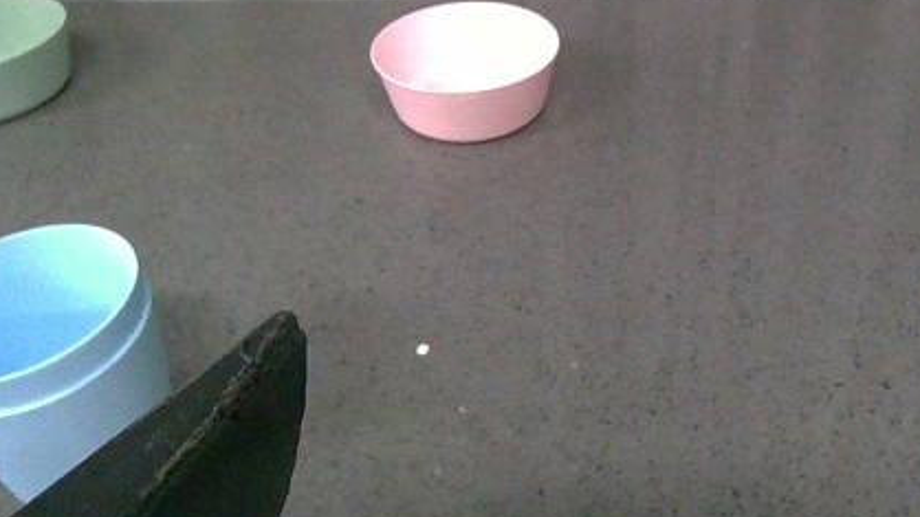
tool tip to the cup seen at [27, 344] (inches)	13.2
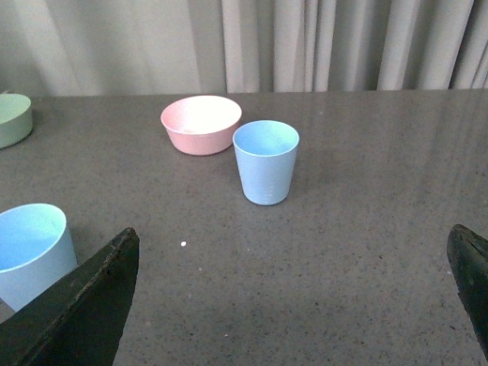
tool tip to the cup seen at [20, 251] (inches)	13.6
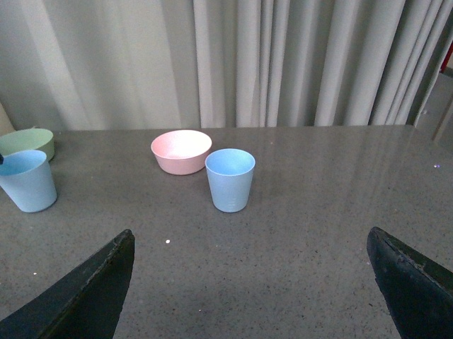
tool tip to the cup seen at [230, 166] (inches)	14.7
